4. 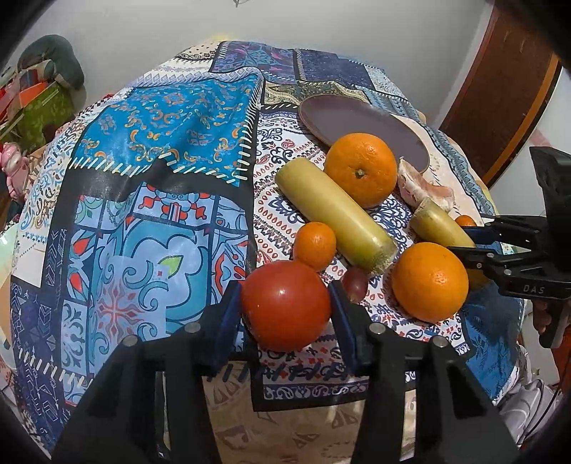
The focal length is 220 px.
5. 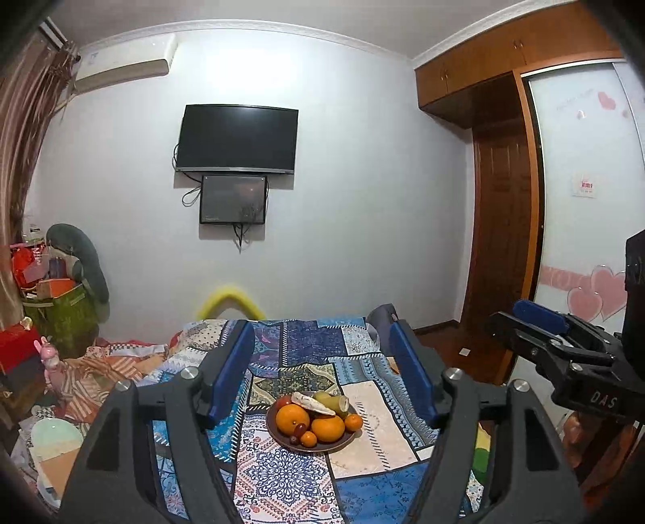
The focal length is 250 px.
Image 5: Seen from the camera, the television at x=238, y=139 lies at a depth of 1.296 m.
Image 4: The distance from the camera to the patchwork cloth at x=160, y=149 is 0.173 m.
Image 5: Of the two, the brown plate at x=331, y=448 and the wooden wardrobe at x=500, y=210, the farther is the wooden wardrobe.
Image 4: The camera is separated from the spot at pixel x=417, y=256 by 0.131 m.
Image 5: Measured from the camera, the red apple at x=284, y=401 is 0.466 m away.
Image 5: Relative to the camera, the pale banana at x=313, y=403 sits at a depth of 0.418 m.
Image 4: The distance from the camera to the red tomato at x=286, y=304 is 0.093 m.
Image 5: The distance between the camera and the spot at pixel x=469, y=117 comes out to 1.686 m.
